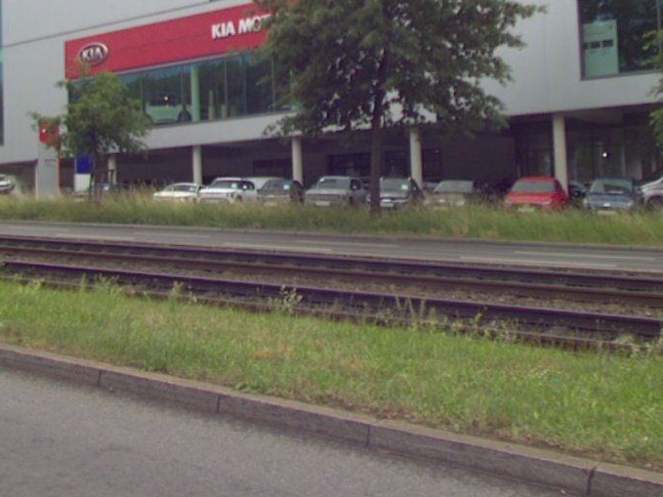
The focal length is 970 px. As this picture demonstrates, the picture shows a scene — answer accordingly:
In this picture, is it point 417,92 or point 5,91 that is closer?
point 417,92

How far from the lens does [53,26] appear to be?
51357 mm

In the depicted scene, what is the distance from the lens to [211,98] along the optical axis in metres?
58.7

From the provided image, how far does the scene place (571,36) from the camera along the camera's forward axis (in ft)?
117

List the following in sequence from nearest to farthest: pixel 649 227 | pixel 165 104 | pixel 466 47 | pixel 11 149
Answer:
pixel 649 227
pixel 466 47
pixel 11 149
pixel 165 104

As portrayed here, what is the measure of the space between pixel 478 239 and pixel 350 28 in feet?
21.5

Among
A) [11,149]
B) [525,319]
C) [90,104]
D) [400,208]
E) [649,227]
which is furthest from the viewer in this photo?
[11,149]

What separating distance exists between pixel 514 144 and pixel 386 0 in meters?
26.7

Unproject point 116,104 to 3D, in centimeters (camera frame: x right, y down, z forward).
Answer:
(-852, -549, 3770)

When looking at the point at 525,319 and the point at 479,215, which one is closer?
the point at 525,319

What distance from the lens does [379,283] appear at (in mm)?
13401

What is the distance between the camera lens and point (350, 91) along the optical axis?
32.6 m

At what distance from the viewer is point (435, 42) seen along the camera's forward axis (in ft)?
88.8

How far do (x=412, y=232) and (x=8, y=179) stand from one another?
4683 centimetres

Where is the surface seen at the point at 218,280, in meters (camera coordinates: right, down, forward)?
(-1.66, 0.44, 14.24)

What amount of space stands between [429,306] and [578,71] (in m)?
26.9

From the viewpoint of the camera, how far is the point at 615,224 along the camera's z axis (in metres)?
25.8

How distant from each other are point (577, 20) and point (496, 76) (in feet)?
22.1

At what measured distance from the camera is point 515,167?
5187 cm

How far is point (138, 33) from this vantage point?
1879 inches

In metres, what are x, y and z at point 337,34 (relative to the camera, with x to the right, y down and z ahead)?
(0.16, -5.69, 26.41)

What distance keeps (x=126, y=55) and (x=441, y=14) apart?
2549 cm

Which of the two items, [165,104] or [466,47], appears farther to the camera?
[165,104]
